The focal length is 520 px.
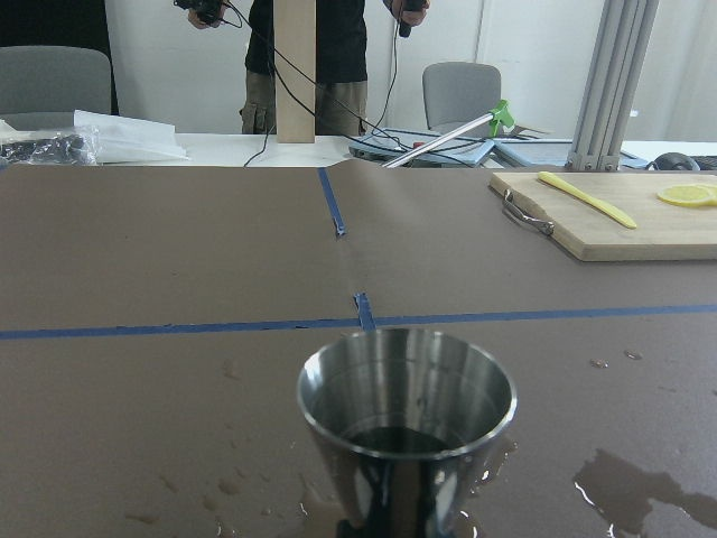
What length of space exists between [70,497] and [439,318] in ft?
0.809

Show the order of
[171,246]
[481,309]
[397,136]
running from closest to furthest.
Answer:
[481,309], [171,246], [397,136]

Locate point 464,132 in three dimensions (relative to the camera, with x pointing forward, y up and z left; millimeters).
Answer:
(1195, 319, -241)

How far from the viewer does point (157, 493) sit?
9.18 inches

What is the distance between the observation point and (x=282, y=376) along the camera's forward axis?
1.022ft

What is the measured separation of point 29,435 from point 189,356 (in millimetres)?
92

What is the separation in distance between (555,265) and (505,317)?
117mm

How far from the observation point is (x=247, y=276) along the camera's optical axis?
0.423 metres

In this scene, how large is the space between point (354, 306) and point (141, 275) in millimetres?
174

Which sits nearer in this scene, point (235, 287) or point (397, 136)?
point (235, 287)

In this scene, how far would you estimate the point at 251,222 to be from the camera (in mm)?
528

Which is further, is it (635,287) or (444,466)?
(635,287)

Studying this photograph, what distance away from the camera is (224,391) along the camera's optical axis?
29.6 cm

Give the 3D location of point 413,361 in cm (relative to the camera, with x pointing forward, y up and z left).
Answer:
(20.6, -3.5, -2.2)

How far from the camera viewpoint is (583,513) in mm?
233

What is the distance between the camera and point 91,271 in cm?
41.9

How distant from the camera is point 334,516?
8.91 inches

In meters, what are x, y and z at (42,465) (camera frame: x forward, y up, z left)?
(0.244, -0.091, 0.149)

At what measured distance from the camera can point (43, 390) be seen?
291mm

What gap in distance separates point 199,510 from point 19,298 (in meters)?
0.248

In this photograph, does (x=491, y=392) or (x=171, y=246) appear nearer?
(x=491, y=392)

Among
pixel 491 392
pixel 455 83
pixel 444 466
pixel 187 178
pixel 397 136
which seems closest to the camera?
pixel 444 466

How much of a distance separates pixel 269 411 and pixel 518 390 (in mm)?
145
